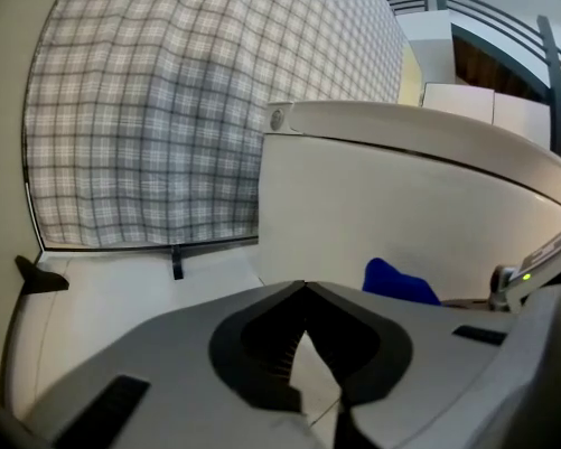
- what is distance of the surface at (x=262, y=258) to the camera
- 0.489 m
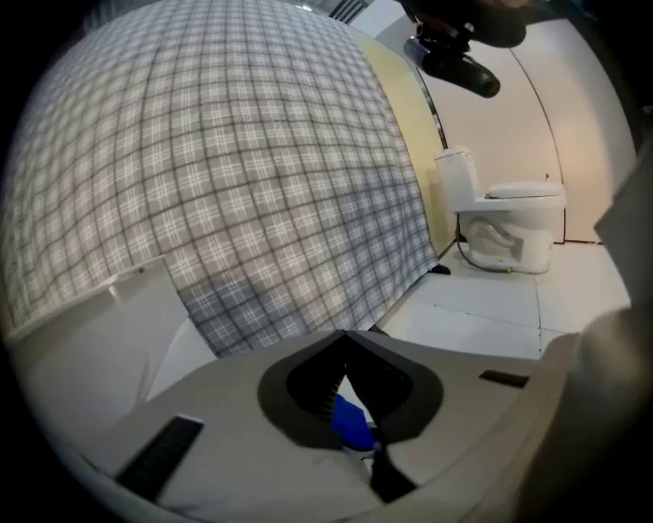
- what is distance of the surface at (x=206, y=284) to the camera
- 0.279 m
